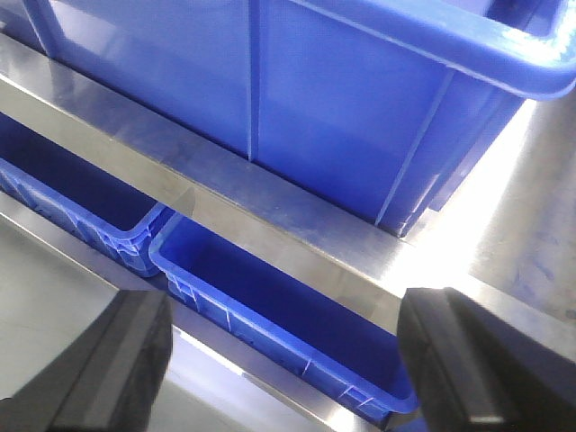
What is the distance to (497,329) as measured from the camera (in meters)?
0.092

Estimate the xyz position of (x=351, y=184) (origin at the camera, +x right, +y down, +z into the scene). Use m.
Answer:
(0.040, -0.010, 0.281)

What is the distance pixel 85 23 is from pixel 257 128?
0.473ft

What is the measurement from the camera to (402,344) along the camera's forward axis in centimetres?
11.7

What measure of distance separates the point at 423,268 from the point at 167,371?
89.8 cm

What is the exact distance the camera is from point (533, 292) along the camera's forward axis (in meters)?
0.279

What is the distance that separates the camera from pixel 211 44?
259 mm

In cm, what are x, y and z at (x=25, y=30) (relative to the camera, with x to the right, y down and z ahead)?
(-21.0, -13.7, 36.3)

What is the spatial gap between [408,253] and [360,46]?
0.135 metres

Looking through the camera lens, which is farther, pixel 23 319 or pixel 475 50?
pixel 23 319

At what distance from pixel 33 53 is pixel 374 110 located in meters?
0.285

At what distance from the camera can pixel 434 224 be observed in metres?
0.303

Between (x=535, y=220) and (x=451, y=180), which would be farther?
(x=535, y=220)

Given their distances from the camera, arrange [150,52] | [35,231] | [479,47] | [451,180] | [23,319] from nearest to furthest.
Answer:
[479,47]
[451,180]
[150,52]
[35,231]
[23,319]

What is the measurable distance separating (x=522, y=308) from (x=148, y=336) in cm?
24.6

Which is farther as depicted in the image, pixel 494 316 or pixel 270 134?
pixel 270 134

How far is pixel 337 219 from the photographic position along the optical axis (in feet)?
0.961

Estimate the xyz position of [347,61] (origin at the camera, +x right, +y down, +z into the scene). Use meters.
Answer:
(0.029, -0.067, 0.218)

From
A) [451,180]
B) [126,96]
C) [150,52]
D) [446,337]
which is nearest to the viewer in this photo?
[446,337]

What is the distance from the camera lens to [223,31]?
0.806 ft

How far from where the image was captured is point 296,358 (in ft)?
2.019

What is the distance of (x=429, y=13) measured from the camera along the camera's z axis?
0.565 ft

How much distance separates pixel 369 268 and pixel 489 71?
0.141 metres
